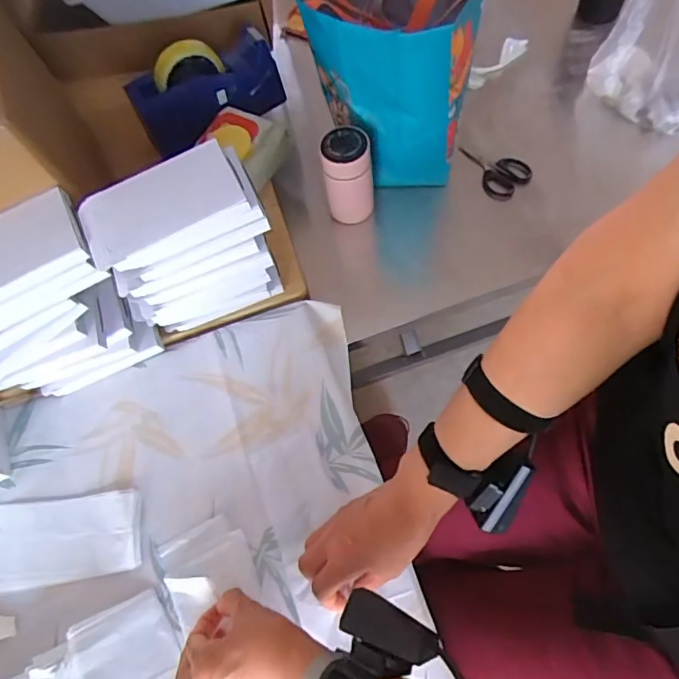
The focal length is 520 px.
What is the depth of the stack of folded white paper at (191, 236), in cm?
57.9
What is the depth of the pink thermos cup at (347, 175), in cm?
69.9
